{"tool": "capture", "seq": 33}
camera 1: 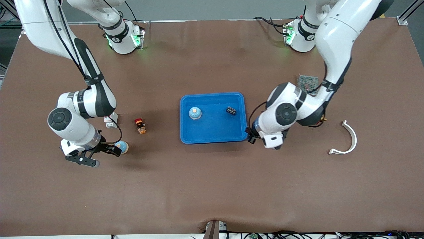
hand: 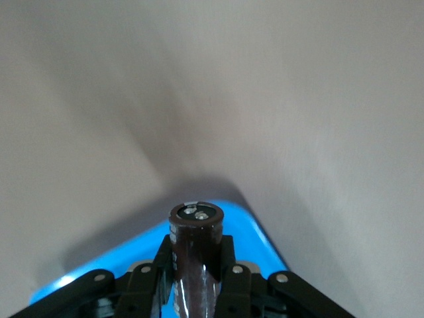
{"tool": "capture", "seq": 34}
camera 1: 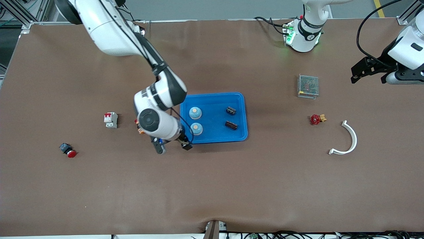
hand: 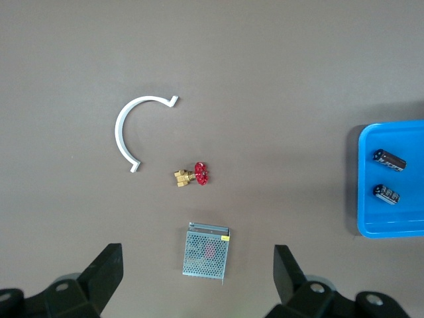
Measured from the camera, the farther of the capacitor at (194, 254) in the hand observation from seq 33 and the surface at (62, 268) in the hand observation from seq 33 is the surface at (62, 268) in the hand observation from seq 33.
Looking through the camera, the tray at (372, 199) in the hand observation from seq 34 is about 60.2 centimeters away.
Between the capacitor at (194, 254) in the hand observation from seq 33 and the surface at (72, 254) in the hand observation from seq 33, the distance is 21.2 centimeters.
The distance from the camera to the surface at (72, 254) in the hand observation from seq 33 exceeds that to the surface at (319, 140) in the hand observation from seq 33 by 6.0 centimeters.
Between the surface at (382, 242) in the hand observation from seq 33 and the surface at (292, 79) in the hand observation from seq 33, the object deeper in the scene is the surface at (382, 242) in the hand observation from seq 33.
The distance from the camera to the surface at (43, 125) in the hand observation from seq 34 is 59.7 centimeters.
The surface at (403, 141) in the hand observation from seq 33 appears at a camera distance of 21.4 centimeters.
